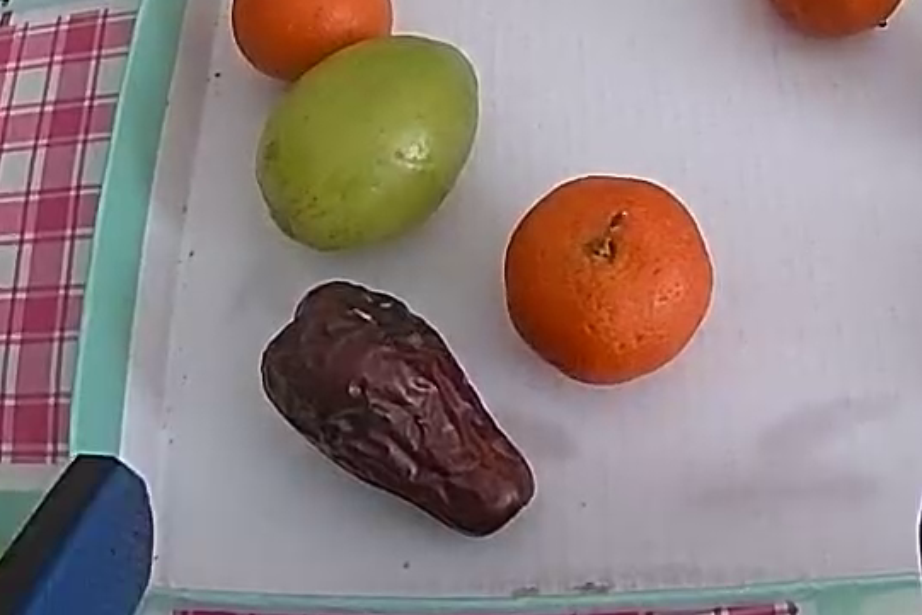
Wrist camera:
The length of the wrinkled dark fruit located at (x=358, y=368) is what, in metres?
0.05 metres.
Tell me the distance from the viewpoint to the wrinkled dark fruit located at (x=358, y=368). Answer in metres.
0.18 metres.
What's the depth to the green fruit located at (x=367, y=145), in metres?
0.20 metres.
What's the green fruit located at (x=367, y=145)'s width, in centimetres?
5 centimetres.
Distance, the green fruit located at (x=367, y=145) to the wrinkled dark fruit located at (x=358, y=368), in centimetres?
4 centimetres.
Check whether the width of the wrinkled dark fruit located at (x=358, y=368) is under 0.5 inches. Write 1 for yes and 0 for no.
0
